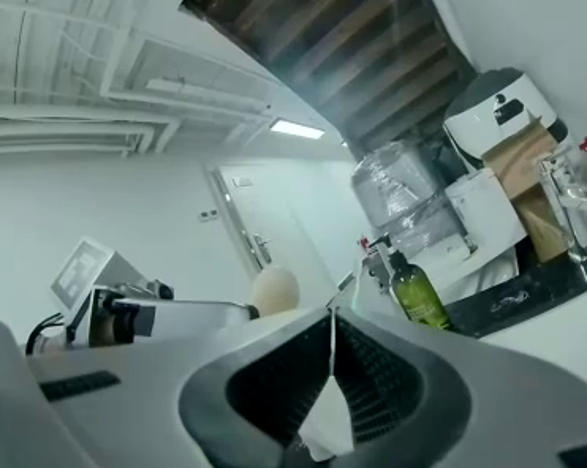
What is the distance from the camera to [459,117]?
3.196 feet

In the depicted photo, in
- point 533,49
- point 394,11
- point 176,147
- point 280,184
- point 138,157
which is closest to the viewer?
point 533,49

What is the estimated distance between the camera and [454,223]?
1146 mm

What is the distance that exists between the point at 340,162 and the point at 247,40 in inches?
150.06

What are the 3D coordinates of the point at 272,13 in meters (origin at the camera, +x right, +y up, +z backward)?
(-0.204, 1.448, -1.209)

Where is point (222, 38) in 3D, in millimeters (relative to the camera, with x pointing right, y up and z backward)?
(-583, 1380, -1397)

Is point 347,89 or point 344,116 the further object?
point 344,116

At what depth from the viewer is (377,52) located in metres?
1.410

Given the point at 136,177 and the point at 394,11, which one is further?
the point at 136,177

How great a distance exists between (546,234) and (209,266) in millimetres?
2295

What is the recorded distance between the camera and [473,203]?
30.63 inches

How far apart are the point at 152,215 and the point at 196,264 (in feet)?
1.847

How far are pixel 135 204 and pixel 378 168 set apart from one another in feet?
6.387

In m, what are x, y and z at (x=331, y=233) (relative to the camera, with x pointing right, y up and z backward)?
(0.576, 0.005, -3.655)

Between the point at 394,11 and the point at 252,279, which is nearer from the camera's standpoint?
the point at 394,11

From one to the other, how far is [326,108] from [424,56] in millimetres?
946

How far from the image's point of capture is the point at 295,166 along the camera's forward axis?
3712 millimetres

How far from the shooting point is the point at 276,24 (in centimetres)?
130.4

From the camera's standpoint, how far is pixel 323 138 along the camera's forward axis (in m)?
4.750

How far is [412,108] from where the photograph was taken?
1869mm

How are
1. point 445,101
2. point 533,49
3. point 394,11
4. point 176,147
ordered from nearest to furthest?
point 533,49, point 394,11, point 445,101, point 176,147

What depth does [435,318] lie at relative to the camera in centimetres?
32.5

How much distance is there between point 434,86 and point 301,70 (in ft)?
3.892
